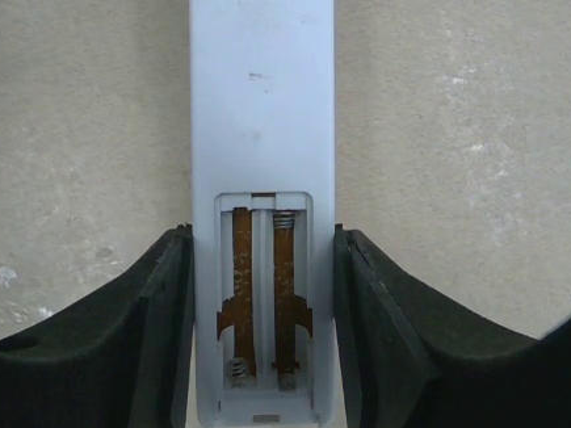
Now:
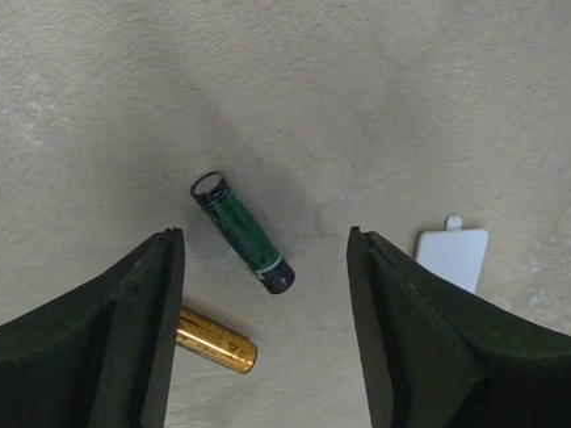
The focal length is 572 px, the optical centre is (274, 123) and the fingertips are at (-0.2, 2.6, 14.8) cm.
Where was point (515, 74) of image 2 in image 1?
out of view
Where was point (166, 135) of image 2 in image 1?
out of view
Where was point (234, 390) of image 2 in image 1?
out of view
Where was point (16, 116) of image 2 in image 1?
[494, 220]
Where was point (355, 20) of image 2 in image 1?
out of view
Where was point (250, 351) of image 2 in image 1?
out of view
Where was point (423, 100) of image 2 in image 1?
out of view
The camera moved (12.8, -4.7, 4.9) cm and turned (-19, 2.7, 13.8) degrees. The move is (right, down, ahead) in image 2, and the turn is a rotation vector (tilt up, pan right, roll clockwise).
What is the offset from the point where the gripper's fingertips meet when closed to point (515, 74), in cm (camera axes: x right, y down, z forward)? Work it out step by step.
In image 1: out of view, so can't triangulate
Depth ≈ 16.6 cm
Right of the camera = (x - centre x) * depth / focal length = (515 - 274) * 16.6 / 572 = 7.0 cm
Down from the camera = (y - centre y) * depth / focal length = (74 - 123) * 16.6 / 572 = -1.4 cm
From the fingertips = (right, down, depth) - fingertips = (7.0, -1.4, 16.6) - (-0.2, 2.6, 14.8) = (7.2, -4.0, 1.8) cm
Would the fingertips close on that exact spot? no
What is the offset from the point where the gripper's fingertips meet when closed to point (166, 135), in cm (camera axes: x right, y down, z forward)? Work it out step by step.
In image 1: out of view, so can't triangulate
Depth ≈ 15.3 cm
Right of the camera = (x - centre x) * depth / focal length = (166 - 274) * 15.3 / 572 = -2.9 cm
Down from the camera = (y - centre y) * depth / focal length = (135 - 123) * 15.3 / 572 = 0.3 cm
From the fingertips = (right, down, depth) - fingertips = (-2.9, 0.3, 15.3) - (-0.2, 2.6, 14.8) = (-2.7, -2.3, 0.5) cm
Would the fingertips close on that exact spot? no
